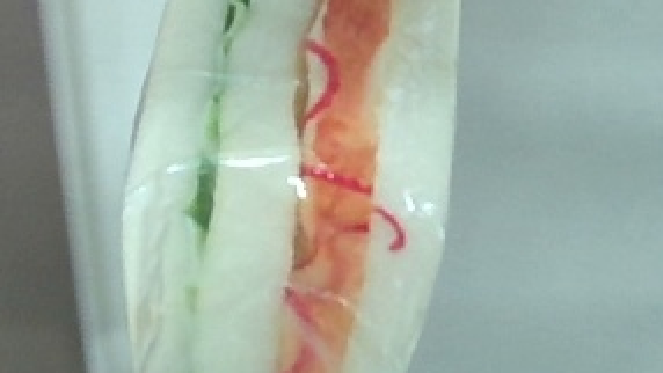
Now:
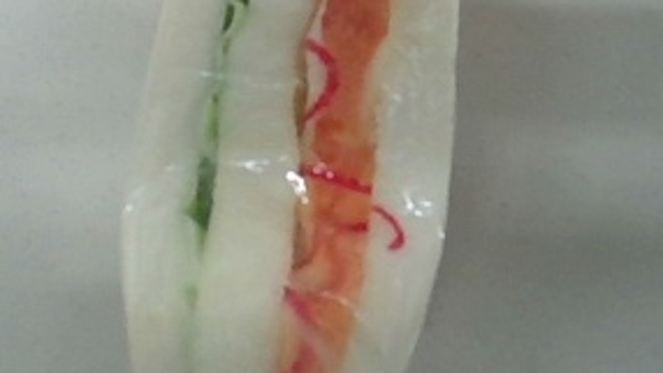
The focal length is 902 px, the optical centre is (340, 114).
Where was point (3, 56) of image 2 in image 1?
hidden
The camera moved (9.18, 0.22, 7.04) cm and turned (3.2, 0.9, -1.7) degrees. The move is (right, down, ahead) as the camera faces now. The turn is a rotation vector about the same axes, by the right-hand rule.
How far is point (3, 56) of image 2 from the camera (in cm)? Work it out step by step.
In image 1: hidden, so can't triangulate
Depth by eye: about 21.6 cm
